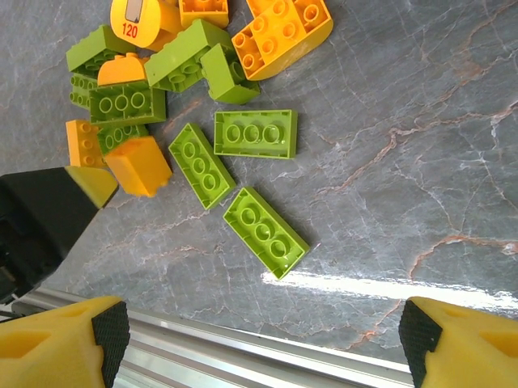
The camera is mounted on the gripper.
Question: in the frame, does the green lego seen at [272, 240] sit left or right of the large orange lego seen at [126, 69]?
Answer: right

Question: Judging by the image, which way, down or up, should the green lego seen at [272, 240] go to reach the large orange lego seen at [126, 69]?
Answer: up

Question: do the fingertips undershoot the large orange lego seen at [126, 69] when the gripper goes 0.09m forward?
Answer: Yes.

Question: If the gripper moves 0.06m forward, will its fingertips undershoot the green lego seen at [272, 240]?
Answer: Yes.

